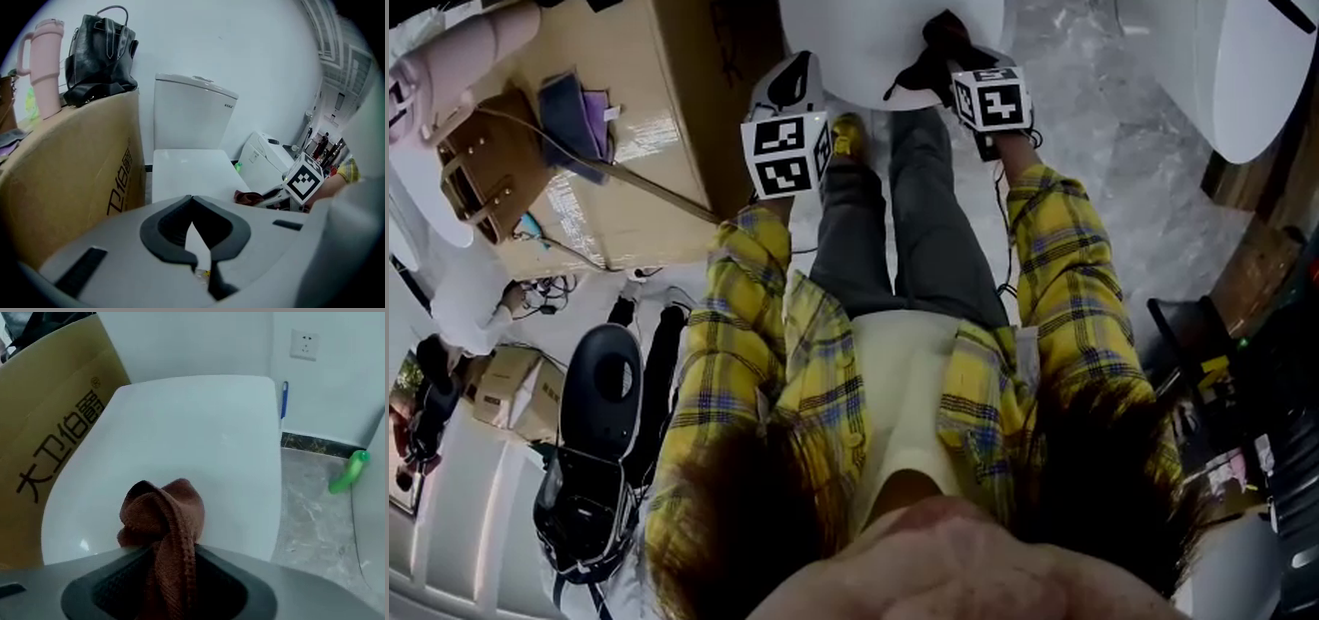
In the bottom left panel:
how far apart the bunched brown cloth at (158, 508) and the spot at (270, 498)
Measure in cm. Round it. 12 cm.
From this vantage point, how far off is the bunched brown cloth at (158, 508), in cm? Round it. 11 cm.
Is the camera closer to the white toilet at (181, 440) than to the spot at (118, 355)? Yes.
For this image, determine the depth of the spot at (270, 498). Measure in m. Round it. 0.15 m.
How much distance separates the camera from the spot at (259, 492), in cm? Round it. 16 cm.
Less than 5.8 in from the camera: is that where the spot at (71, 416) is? No.
